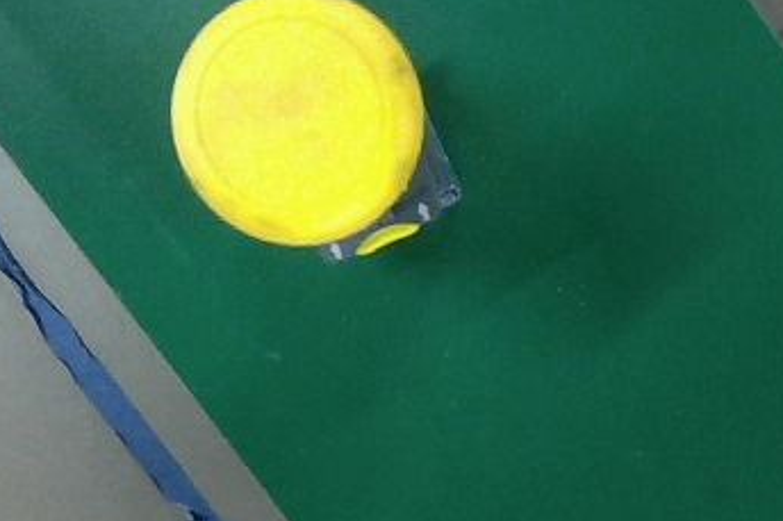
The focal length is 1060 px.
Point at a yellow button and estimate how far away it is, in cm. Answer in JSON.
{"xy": [294, 96], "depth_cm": 16.0}
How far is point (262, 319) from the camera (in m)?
0.235
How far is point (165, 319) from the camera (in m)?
0.235
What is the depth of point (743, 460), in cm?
23.3
